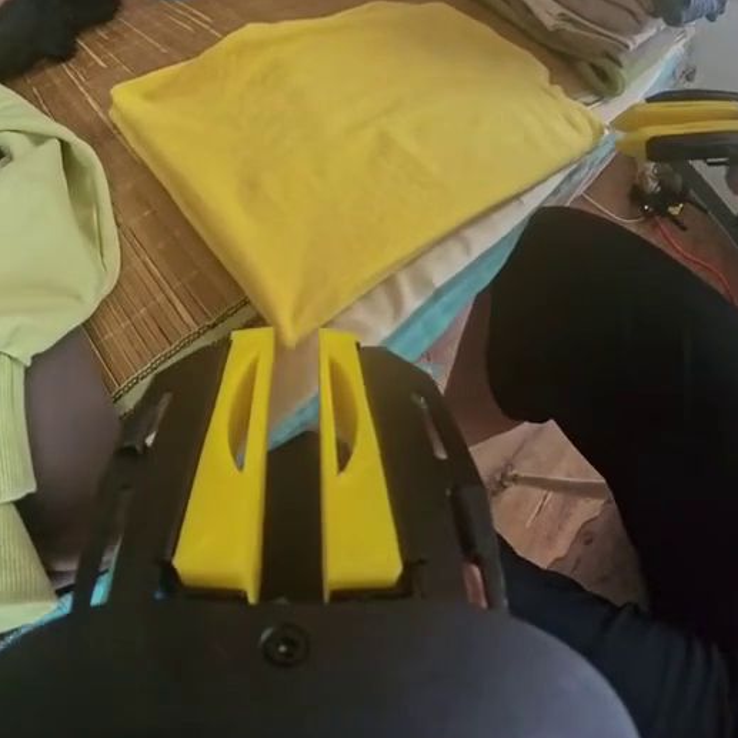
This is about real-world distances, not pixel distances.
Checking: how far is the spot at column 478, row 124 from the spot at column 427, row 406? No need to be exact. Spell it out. ten inches
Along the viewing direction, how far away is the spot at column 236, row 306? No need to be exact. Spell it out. eight inches
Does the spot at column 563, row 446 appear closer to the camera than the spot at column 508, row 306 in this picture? no
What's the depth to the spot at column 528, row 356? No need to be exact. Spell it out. thirteen inches
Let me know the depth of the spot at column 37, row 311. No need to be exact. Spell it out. five inches
